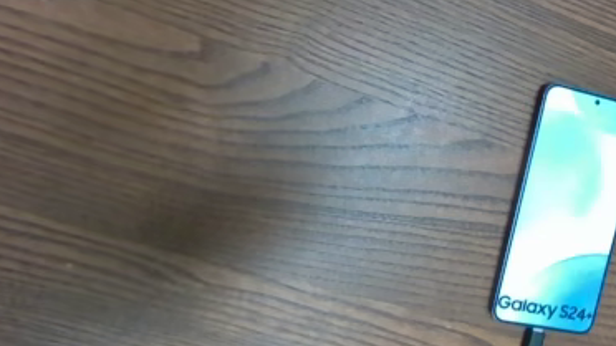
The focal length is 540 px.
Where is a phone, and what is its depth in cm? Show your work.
Location: (588, 123)
Edge pixels: (539, 326), (596, 95)
Size in the image = √((596 − 539)² + (326 − 95)²) = 238 px
Physical size ≈ 15.5 cm
Depth = focal length × physical size ÷ size in the image = 540 × 15.5 ÷ 238 = 35.2 cm
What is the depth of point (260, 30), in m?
0.308
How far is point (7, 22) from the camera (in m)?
0.283
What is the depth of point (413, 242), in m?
0.342
